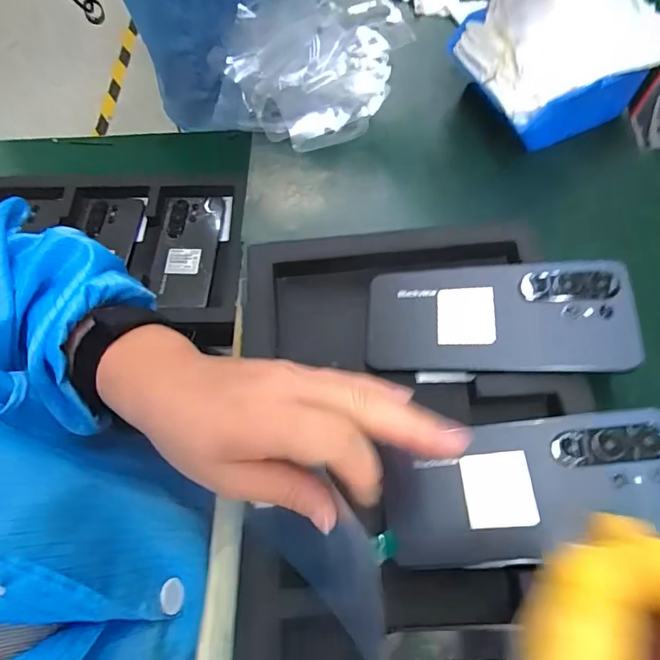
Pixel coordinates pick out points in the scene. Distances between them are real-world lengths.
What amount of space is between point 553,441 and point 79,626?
26.3 centimetres

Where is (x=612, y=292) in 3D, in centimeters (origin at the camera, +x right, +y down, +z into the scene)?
(18.2, -2.4, 30.1)

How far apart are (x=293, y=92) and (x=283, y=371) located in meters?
0.354

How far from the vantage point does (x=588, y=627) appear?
112 millimetres

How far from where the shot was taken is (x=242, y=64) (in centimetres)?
47.0

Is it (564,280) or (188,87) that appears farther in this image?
(188,87)

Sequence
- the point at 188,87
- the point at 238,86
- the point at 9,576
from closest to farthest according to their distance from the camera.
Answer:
1. the point at 9,576
2. the point at 238,86
3. the point at 188,87

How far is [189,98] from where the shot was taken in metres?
0.885

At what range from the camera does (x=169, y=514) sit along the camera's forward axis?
11.49 inches

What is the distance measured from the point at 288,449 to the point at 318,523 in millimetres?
43

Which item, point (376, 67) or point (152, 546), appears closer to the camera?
point (152, 546)

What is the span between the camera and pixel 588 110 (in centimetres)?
38.9

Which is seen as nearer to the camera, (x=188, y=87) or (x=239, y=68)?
(x=239, y=68)

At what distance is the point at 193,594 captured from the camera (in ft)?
0.986

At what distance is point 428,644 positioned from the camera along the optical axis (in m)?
0.251

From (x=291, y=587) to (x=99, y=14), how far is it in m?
0.830

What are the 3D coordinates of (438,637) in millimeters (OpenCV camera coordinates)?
(59, 169, 251)

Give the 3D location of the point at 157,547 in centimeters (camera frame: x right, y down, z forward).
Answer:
(-10.6, 13.4, 27.5)

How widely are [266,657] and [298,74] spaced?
19.16 inches

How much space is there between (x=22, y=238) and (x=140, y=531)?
0.612 ft

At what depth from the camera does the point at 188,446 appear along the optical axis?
20.7 centimetres

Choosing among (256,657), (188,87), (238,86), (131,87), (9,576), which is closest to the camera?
(9,576)

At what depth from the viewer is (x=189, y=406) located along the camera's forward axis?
205mm
